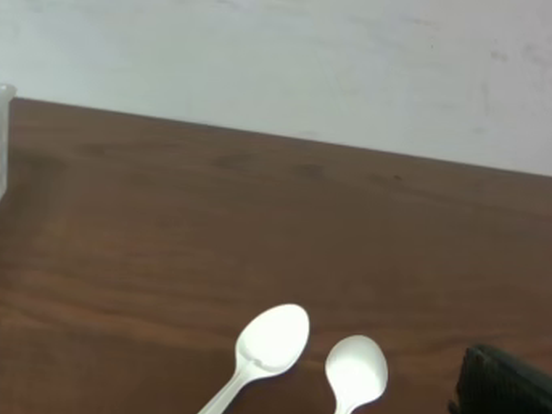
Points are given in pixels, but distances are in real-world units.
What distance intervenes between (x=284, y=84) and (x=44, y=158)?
0.27 m

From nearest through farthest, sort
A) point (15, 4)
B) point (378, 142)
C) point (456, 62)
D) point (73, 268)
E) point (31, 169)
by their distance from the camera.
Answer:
point (73, 268)
point (31, 169)
point (15, 4)
point (456, 62)
point (378, 142)

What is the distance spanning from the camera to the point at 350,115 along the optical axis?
2.021ft

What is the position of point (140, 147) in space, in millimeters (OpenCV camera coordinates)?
(-142, -62, 532)

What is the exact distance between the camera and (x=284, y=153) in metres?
0.59

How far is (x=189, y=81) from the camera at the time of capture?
580 millimetres

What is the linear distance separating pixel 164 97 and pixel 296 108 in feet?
0.50

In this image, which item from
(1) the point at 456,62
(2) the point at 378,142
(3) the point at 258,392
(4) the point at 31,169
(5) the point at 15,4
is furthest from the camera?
(2) the point at 378,142

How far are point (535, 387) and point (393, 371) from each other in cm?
27.5

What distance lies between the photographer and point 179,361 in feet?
1.02

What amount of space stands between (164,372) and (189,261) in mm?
106

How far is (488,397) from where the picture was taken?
92 millimetres

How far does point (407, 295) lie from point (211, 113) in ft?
1.02

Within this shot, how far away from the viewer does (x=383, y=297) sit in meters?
0.41

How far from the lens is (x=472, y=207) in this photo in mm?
563

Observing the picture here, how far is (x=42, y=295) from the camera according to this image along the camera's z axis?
32.9 cm

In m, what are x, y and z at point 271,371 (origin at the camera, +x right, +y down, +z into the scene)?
(-0.004, 0.096, 0.310)

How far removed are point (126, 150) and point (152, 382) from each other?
289 millimetres

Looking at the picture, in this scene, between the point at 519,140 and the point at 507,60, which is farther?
the point at 519,140

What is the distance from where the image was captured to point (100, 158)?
0.50 metres

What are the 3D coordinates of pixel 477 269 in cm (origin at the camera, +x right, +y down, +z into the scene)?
(16.6, 5.2, 46.5)

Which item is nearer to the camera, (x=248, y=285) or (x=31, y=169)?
(x=248, y=285)

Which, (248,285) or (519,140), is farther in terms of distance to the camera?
(519,140)
